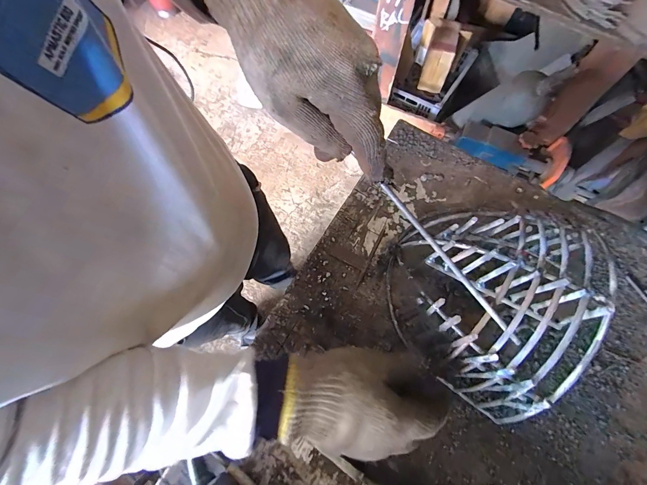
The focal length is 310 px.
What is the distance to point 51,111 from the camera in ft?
0.526

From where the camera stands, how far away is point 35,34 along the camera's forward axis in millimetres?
144

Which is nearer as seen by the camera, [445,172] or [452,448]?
[452,448]

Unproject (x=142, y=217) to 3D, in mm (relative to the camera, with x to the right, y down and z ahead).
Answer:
(-136, -19, 231)

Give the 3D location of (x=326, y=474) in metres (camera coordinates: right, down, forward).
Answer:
(0.003, 0.233, 0.308)

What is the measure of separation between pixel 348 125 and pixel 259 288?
1110mm

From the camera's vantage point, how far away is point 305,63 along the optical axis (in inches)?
7.21

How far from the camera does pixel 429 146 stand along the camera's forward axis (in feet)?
1.470

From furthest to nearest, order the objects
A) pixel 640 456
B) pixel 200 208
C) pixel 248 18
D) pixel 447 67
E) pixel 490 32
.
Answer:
1. pixel 490 32
2. pixel 447 67
3. pixel 640 456
4. pixel 200 208
5. pixel 248 18

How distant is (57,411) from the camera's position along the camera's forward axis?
8.20 inches

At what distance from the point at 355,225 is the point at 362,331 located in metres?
0.133

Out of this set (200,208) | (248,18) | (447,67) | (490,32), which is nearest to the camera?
(248,18)

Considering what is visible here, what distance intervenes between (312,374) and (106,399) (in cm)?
15.0

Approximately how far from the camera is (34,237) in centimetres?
17.3

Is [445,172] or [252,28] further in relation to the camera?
[445,172]

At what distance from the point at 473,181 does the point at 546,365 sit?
256 millimetres

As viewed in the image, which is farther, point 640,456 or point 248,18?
point 640,456

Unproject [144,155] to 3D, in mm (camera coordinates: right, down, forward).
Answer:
(-121, -59, 208)

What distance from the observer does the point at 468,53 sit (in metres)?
1.454

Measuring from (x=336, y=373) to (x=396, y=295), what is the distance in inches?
5.84

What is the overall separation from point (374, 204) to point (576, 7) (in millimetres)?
877

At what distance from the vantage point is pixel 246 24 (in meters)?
0.185

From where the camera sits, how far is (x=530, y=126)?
107.1 centimetres
